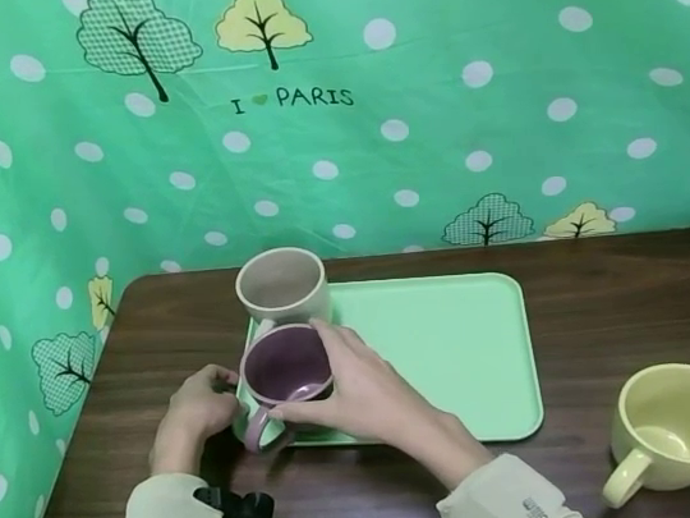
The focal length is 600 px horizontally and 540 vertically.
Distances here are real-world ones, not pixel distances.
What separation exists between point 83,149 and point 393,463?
46.5 centimetres

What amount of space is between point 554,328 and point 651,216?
199 mm

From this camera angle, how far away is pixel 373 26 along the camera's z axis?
505mm

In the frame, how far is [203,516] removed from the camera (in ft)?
1.372

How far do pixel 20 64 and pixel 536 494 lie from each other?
0.564 metres

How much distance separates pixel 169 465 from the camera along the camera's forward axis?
0.458 m

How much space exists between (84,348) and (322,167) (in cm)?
35.2

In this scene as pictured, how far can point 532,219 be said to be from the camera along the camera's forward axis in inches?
26.79

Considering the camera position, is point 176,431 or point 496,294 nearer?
point 176,431

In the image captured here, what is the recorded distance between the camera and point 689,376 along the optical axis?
0.437 meters

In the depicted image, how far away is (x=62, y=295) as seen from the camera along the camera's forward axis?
63.9 cm

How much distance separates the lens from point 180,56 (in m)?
0.534

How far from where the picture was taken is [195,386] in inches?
21.73

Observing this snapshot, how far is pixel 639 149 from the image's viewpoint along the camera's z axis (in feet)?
1.936

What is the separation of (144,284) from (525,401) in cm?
51.4

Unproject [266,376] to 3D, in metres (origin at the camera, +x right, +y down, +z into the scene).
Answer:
(-0.076, 0.126, 0.566)

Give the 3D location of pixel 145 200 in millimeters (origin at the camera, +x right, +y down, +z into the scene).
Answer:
(-226, -72, 691)

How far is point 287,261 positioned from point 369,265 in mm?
173

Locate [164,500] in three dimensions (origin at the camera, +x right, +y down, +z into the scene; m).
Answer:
(-0.130, 0.194, 0.416)
